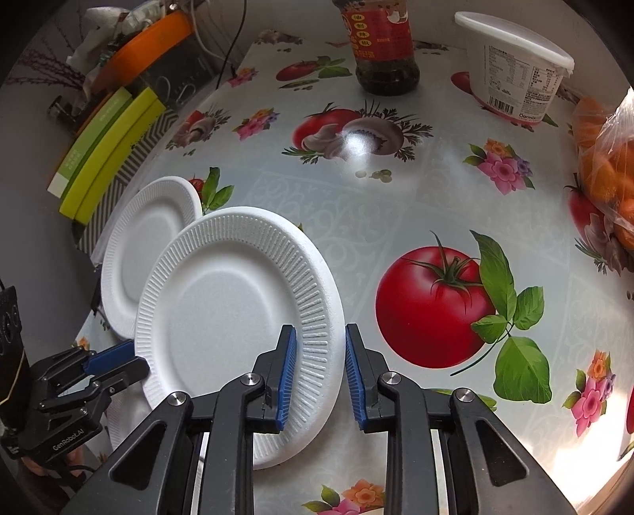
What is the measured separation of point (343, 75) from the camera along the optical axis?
0.224 meters

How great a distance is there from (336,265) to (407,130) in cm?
12.8

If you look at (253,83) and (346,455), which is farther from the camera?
(253,83)

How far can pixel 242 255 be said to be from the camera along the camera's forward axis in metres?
0.149

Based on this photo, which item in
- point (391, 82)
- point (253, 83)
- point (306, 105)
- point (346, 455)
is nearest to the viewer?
point (346, 455)

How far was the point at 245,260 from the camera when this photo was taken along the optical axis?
0.149 m

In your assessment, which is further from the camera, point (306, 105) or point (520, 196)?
point (306, 105)

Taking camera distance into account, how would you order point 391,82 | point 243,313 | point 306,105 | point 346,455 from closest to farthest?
point 346,455 < point 243,313 < point 391,82 < point 306,105

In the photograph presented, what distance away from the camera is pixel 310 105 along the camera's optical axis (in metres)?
0.216

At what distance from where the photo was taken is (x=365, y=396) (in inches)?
2.78

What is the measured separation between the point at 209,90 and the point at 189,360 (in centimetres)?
50.5

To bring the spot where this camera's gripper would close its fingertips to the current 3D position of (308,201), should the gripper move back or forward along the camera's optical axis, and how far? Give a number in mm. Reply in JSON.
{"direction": "forward", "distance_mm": 39}

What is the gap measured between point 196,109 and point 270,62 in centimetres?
14.9

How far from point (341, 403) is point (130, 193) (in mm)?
437

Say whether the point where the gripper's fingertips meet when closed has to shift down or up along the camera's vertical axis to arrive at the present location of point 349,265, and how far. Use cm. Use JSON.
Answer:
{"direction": "up", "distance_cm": 3.9}

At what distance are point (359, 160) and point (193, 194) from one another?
151 millimetres

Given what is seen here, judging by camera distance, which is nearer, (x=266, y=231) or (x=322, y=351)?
(x=322, y=351)

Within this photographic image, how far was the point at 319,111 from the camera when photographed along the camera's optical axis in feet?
0.678

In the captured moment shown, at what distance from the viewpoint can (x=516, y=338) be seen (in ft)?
0.319

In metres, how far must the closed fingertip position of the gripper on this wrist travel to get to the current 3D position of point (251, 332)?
0.041

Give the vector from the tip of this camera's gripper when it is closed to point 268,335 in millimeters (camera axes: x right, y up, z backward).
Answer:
(-29, -1, -5)

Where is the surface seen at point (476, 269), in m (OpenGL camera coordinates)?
(0.091, 0.000, -0.118)

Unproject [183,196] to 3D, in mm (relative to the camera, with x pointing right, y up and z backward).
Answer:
(-130, 72, -207)

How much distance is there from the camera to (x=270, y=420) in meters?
0.063

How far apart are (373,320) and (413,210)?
72 mm

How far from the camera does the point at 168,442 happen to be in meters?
0.045

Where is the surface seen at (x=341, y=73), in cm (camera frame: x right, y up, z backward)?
(3.1, 24.1, -22.8)
